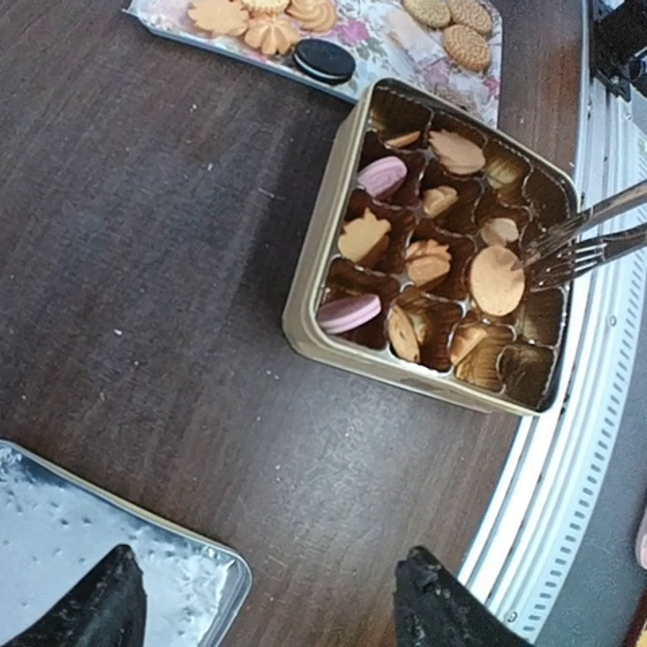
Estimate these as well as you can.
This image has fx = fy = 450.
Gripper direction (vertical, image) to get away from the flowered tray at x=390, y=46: down.
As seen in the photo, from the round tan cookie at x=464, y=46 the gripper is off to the left.
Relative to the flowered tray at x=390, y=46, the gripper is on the left.
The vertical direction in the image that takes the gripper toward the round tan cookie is up.
